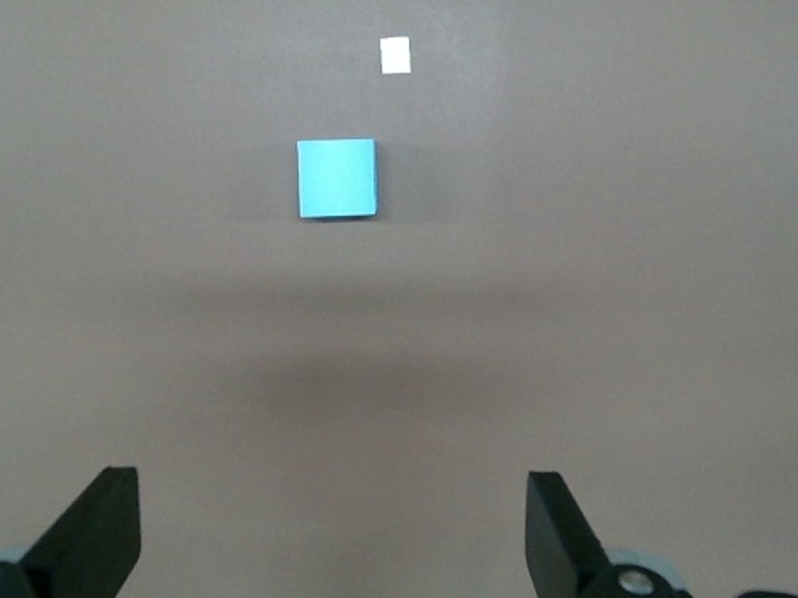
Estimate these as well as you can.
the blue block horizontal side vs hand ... Left.
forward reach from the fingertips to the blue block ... 371 mm.
